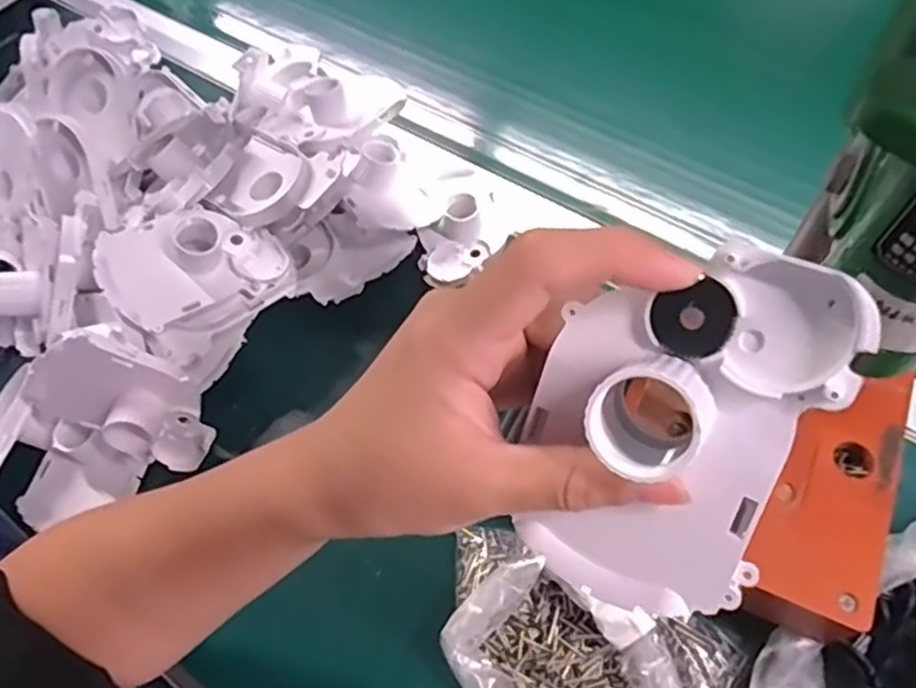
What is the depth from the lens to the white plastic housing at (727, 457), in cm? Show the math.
Edge pixels: (777, 252), (602, 602)
Actual span across the view ≈ 9.8 cm
Span in pixels = √((777 − 602)² + (602 − 252)²) = 391 px
Focal length ≈ 680 px
Distance from the camera = focal length × actual span / span in pixels = 680 × 9.8 / 391 = 17.0 cm
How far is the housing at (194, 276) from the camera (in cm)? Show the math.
Edge pixels: (103, 292), (279, 242)
Actual span across the view ≈ 11.2 cm
Span in pixels = √((279 − 103)² + (292 − 242)²) = 183 px
Distance from the camera = focal length × actual span / span in pixels = 680 × 11.2 / 183 = 41.6 cm
